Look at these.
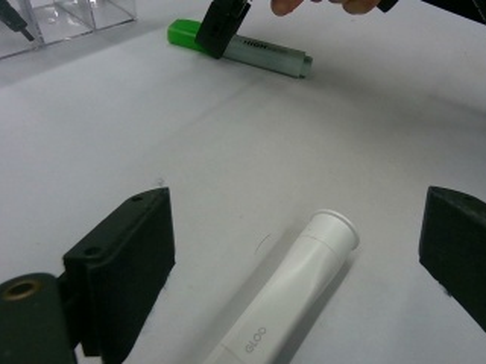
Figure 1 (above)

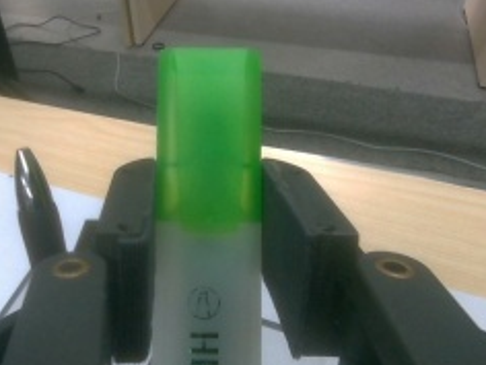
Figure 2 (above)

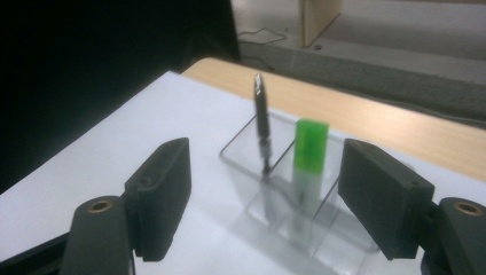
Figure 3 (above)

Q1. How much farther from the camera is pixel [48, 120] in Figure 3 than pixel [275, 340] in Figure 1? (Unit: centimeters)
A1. 72.3 cm

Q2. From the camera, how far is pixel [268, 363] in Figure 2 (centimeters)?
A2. About 21.6 cm

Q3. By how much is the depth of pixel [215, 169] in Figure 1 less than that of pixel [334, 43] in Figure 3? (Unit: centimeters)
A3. 146.4 cm

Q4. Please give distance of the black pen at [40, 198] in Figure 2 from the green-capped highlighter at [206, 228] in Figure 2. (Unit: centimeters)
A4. About 5.7 cm

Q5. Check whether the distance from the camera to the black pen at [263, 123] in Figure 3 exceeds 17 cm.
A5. Yes

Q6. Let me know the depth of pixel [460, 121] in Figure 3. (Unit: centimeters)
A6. About 114.4 cm

